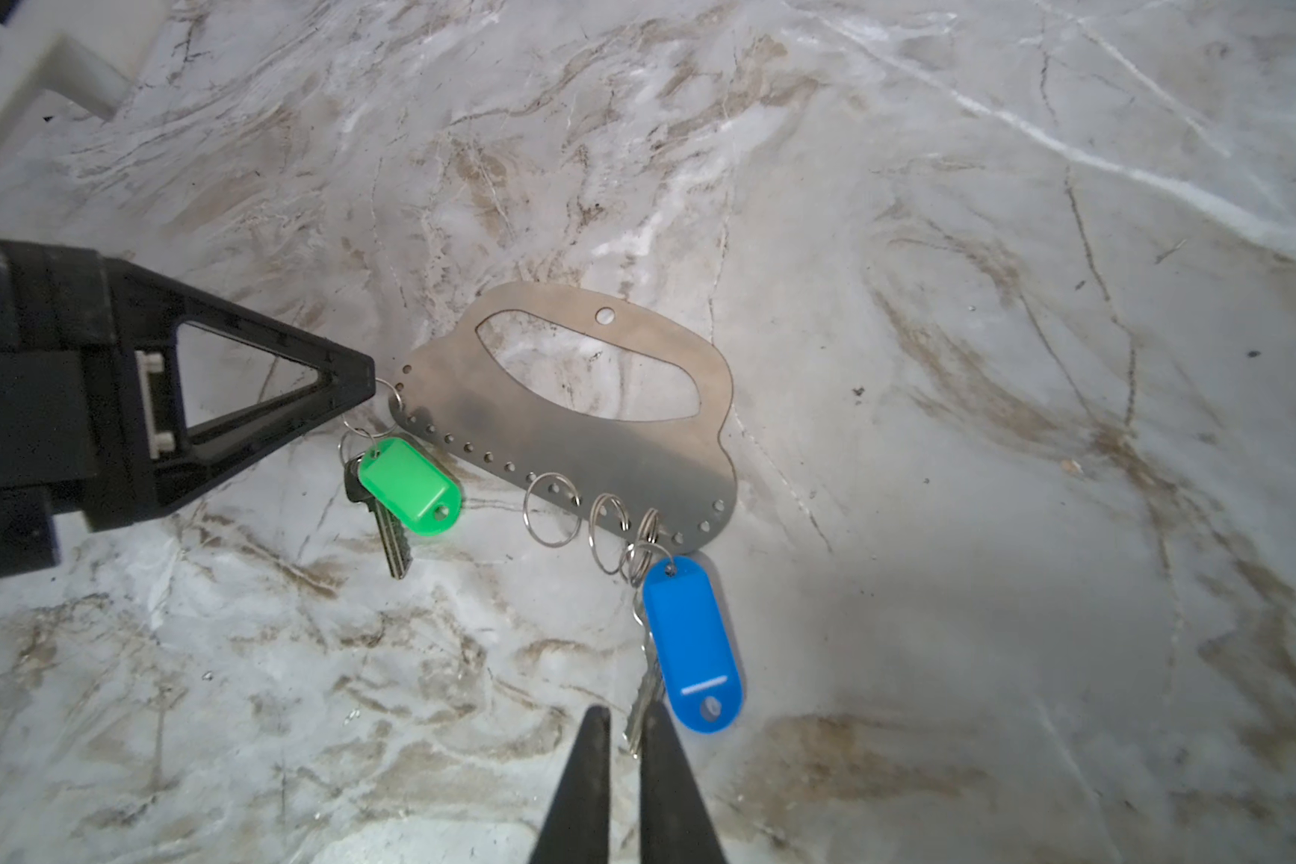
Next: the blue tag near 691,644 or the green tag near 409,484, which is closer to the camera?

the blue tag

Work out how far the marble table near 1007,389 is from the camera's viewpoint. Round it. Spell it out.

seventeen centimetres

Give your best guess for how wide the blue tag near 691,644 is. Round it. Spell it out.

two centimetres

